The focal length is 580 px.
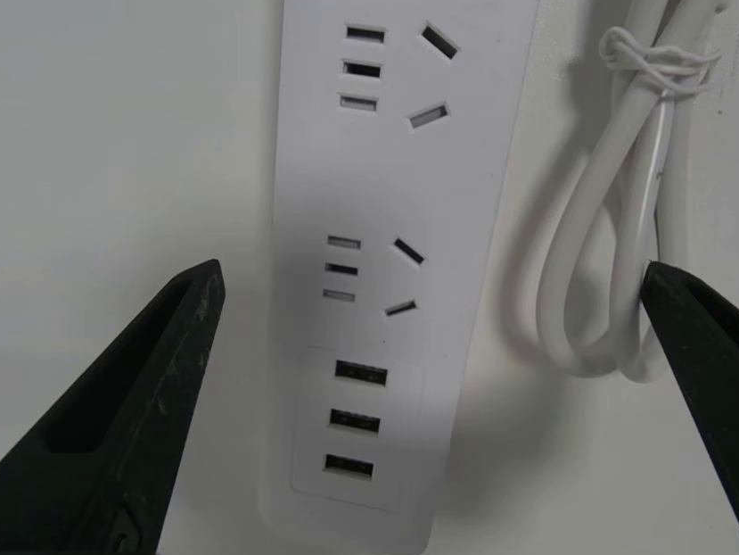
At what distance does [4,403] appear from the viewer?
0.213 metres

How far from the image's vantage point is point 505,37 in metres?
0.106

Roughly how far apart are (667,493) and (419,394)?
3.63 inches

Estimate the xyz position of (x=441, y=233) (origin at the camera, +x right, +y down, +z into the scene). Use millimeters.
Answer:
(15, -9, 122)

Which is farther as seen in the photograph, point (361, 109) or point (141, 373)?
point (361, 109)

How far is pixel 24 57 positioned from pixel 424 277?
0.417 ft

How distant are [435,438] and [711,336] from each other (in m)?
0.070

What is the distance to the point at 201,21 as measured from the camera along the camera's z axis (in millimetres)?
146

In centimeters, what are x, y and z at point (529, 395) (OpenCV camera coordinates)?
(4.7, 3.5, 16.7)

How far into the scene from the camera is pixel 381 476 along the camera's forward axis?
0.150 m

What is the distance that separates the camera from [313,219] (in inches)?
5.01

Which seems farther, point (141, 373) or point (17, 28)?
point (17, 28)

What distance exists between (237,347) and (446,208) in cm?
9.2

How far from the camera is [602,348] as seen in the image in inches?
6.09

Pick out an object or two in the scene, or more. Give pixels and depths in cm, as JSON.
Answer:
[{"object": "strip", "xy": [393, 236], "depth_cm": 12.4}]

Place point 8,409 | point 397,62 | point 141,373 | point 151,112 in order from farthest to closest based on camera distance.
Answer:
point 8,409, point 151,112, point 397,62, point 141,373

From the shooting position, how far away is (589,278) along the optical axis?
0.150 meters

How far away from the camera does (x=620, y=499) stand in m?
0.174
